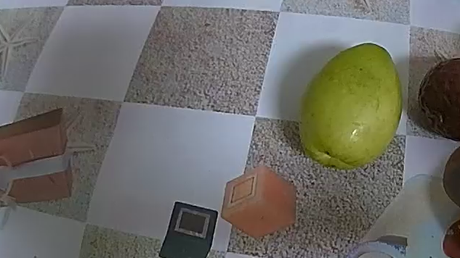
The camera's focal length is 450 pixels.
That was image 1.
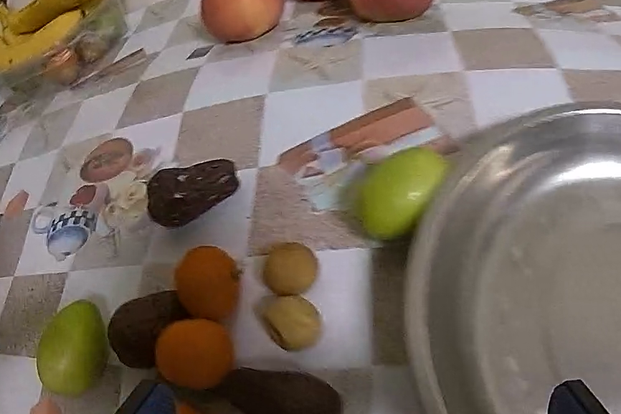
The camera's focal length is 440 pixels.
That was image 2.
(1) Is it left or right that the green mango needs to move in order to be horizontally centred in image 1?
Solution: Left
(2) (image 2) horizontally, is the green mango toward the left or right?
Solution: Left
